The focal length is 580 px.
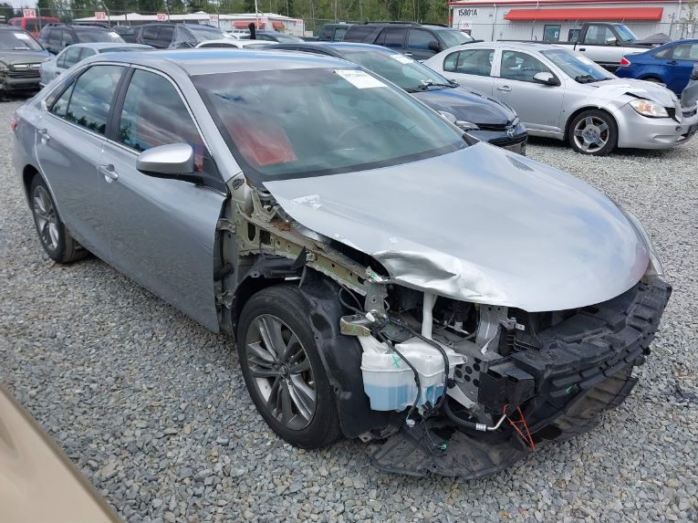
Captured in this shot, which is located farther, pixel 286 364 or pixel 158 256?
pixel 158 256

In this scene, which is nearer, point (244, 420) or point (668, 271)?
point (244, 420)

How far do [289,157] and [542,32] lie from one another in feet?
113

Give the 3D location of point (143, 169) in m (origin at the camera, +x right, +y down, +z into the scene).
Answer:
(-1.02, -0.46, 2.90)

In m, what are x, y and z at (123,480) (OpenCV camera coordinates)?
(-1.00, 0.98, 2.61)

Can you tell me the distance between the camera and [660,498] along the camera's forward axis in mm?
2514

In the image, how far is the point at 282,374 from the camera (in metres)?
2.72

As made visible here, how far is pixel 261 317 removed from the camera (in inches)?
107

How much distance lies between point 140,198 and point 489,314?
2.11 metres

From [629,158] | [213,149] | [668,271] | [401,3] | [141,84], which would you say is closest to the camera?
[213,149]

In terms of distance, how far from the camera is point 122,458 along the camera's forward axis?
108 inches

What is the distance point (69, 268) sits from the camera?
4.75 meters

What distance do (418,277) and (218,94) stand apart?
1.66 metres

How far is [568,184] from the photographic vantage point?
3291 mm

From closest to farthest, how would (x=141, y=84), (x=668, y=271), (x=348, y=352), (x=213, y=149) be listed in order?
(x=348, y=352)
(x=213, y=149)
(x=141, y=84)
(x=668, y=271)

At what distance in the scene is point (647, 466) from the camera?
269 centimetres

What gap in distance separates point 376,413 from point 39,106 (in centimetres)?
397

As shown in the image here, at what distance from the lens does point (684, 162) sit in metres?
8.61

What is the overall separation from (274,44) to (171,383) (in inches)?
350

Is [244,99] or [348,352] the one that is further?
[244,99]

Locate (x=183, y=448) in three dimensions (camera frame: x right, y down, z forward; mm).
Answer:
(-787, 891, 2791)

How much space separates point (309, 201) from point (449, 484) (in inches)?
54.7

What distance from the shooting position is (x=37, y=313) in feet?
13.3
